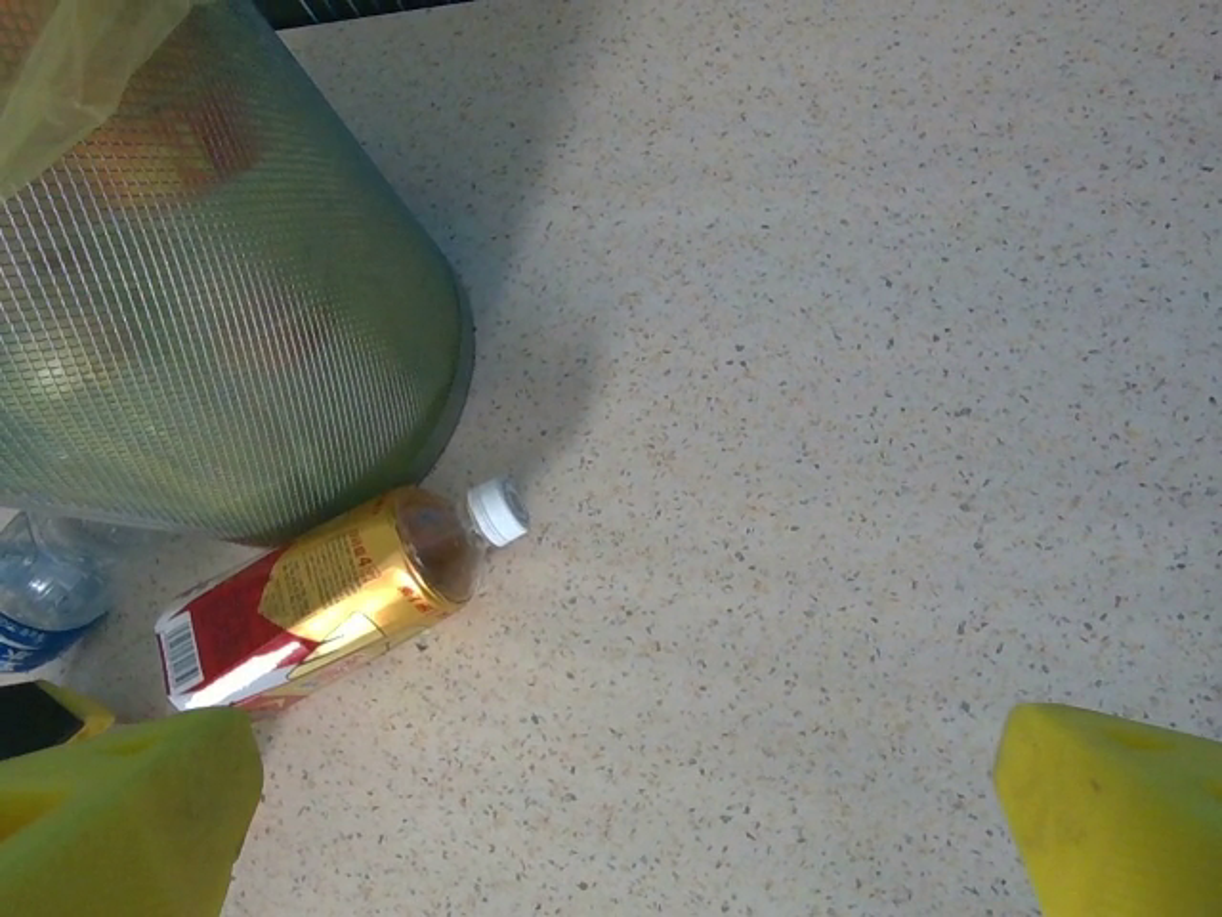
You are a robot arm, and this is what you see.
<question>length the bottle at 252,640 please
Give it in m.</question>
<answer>Roughly 0.18 m</answer>
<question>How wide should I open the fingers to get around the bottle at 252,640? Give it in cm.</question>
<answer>Roughly 6 cm</answer>
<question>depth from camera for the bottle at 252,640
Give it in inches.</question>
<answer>Roughly 13 in</answer>
